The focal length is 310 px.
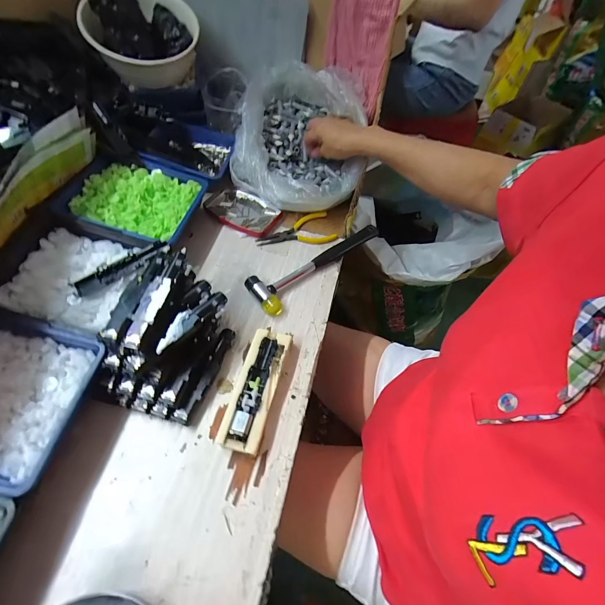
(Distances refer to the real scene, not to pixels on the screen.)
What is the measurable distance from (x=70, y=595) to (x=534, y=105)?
2151 mm

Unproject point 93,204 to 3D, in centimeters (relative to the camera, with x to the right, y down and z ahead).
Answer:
(-29.1, -13.6, 43.9)

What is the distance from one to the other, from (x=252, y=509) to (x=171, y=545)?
0.257ft

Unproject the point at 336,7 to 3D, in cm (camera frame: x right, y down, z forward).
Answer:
(5.2, -44.8, 47.7)

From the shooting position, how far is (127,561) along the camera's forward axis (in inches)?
11.18

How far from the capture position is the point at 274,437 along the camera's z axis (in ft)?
1.140

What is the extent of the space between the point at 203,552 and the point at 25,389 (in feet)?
0.783

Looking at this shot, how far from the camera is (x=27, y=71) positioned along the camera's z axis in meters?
0.453

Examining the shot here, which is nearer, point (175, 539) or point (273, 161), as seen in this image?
point (175, 539)

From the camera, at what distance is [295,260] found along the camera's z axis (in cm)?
48.4

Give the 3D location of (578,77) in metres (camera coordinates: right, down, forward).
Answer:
(1.152, -0.937, 1.312)

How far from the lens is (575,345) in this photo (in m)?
0.177

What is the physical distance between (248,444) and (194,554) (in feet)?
0.335

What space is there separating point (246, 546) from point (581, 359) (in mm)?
310

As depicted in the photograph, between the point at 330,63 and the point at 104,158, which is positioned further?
the point at 330,63

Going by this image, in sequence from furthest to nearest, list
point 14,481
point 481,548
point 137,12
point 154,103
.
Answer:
point 154,103 → point 137,12 → point 14,481 → point 481,548

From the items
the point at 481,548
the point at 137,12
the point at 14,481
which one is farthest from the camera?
the point at 137,12

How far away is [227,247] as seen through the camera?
0.494m

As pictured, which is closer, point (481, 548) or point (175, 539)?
point (481, 548)

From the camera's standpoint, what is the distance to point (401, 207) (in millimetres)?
931

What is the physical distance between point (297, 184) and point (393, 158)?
145 mm

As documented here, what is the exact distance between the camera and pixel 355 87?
1.839 ft

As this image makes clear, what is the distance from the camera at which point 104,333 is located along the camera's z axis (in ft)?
0.998
